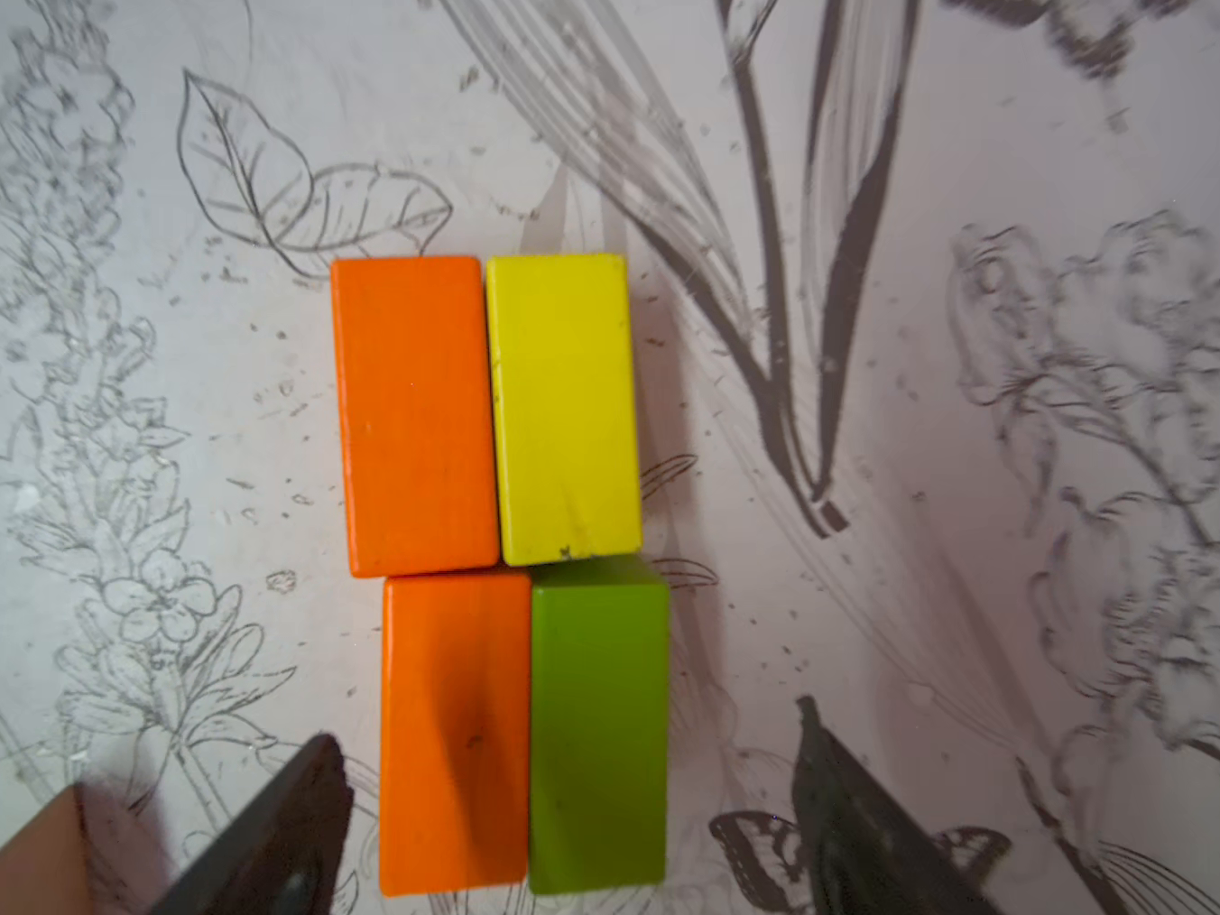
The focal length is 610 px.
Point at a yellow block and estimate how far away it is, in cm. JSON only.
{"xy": [557, 299], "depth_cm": 12.6}
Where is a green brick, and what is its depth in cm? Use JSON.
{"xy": [598, 603], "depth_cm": 12.8}
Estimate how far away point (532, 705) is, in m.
0.126
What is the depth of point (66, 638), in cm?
14.0
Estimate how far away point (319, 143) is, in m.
0.147
